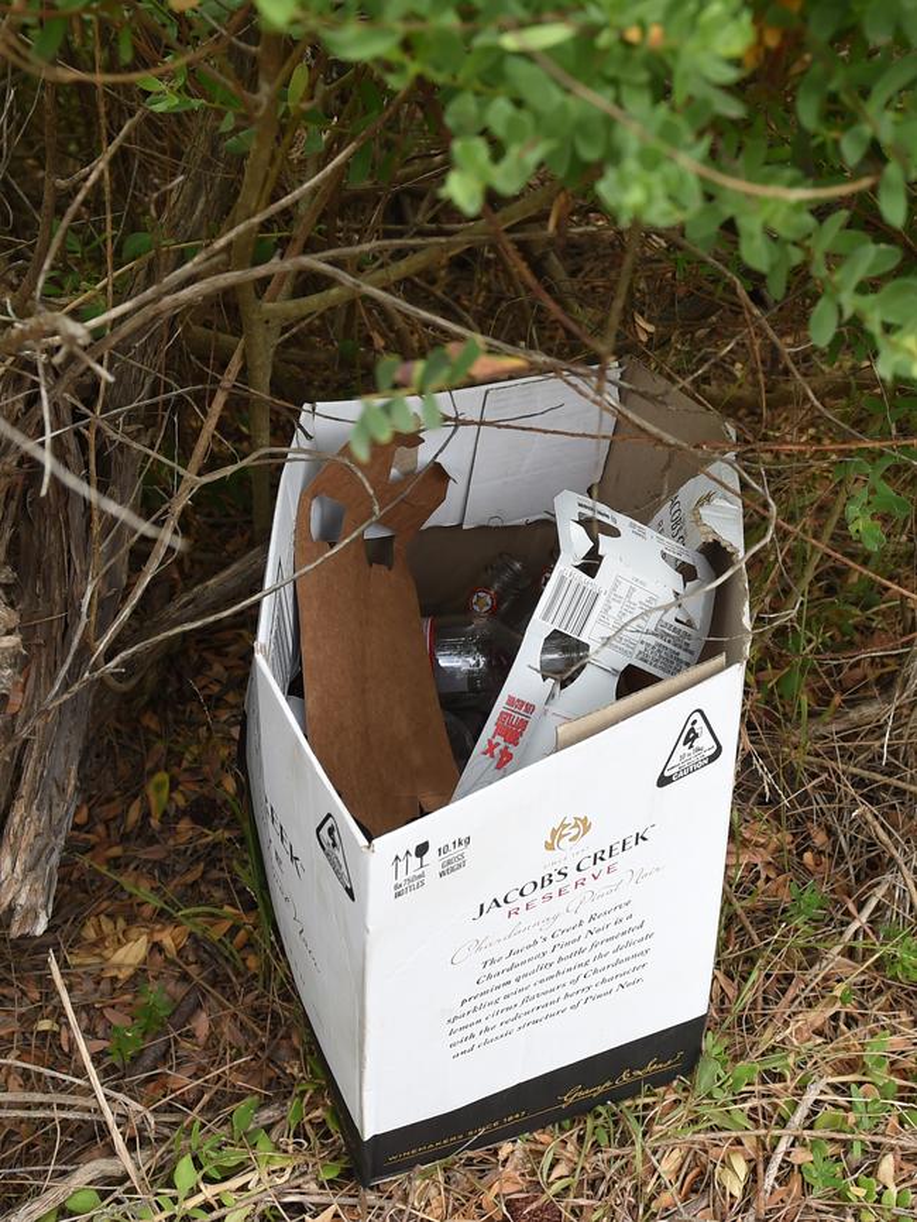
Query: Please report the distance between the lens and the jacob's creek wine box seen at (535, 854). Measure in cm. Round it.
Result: 106 cm
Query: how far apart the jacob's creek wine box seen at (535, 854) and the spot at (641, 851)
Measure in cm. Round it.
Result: 8 cm
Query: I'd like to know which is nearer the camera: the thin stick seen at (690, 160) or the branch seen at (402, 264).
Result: The thin stick
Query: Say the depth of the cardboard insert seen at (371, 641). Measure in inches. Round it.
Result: 50 in
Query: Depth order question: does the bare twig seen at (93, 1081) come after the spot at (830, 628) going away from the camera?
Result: No
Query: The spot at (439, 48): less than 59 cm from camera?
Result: No
